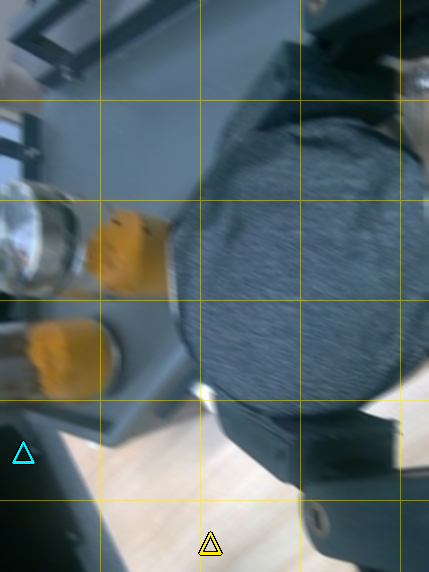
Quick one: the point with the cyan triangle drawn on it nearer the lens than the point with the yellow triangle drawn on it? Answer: no
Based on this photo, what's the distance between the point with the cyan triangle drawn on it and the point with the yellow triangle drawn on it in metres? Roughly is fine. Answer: roughly 1.54 m
